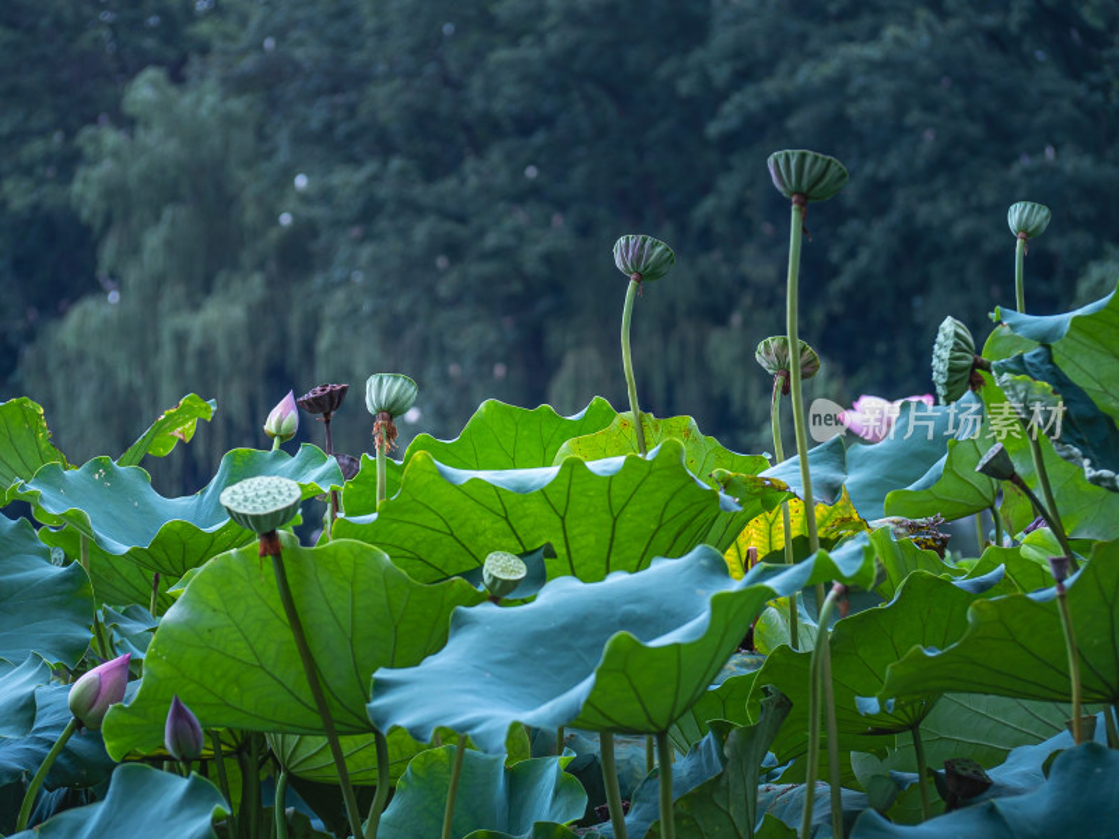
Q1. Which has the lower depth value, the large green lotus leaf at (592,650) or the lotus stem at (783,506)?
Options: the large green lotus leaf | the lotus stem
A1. the large green lotus leaf

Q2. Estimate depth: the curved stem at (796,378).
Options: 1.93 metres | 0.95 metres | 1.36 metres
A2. 1.93 metres

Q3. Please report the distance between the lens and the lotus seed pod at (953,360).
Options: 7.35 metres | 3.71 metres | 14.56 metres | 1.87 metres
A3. 1.87 metres

